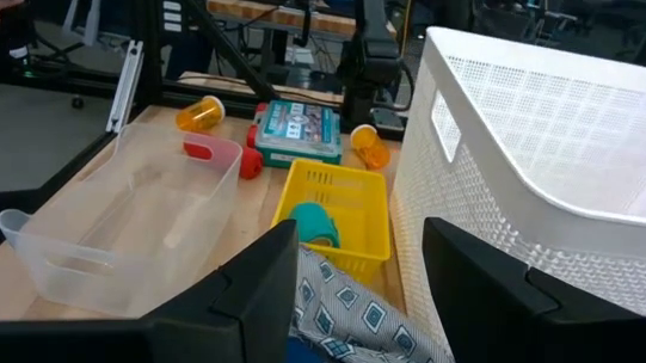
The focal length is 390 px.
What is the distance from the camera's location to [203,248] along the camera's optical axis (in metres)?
0.391

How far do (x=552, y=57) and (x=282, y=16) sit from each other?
133.9cm

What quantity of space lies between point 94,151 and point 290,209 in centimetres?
30.2

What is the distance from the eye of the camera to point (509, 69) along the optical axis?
40.2cm

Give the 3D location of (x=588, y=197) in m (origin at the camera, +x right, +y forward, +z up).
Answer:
(0.329, 0.472, -0.020)

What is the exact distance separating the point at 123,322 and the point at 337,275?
0.295 m

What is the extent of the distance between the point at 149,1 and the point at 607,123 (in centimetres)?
64.2

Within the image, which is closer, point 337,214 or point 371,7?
point 337,214

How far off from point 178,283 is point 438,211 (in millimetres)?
240

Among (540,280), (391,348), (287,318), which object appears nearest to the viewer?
(540,280)

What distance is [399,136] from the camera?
0.697 m

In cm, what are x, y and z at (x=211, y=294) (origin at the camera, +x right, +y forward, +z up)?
(-1.8, 6.5, -1.9)

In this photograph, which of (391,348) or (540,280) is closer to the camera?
(540,280)

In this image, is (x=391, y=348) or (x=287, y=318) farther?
(x=391, y=348)

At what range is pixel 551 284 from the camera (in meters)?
0.067

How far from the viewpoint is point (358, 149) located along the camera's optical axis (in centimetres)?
63.0

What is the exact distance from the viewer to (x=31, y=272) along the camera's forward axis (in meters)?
0.323

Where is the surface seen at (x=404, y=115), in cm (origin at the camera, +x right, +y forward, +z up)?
(15.4, 73.6, 12.6)

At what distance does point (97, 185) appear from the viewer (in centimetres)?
46.4

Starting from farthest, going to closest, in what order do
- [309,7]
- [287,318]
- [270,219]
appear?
[309,7] → [270,219] → [287,318]

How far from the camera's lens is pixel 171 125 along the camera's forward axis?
630 mm

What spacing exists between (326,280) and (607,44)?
4.585 meters

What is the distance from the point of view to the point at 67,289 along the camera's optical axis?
1.077ft
